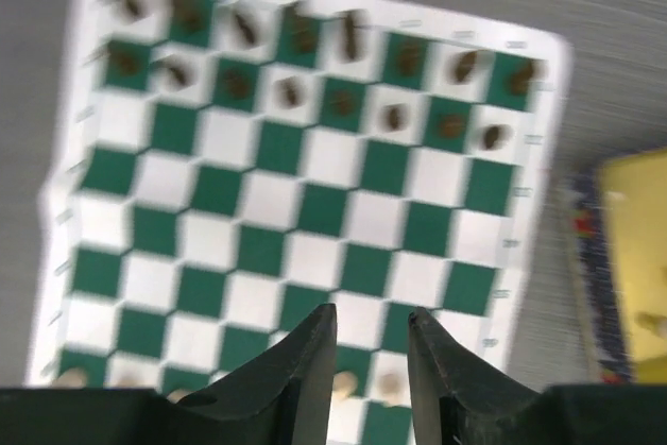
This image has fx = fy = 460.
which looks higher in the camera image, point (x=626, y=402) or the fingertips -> The fingertips.
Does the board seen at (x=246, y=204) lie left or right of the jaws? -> Left.
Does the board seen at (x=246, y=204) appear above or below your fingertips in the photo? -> Above.
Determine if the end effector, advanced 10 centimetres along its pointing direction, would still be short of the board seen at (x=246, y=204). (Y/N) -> Y.
